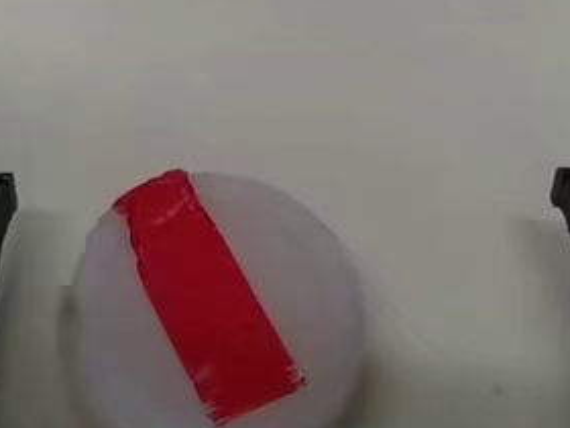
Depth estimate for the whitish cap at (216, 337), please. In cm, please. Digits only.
8.7
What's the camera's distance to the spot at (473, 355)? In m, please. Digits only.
0.102
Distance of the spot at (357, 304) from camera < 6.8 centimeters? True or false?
false
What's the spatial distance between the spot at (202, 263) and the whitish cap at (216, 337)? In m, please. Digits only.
0.008
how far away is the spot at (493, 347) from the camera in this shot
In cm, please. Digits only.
10.3
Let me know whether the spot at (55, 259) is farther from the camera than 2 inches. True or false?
true
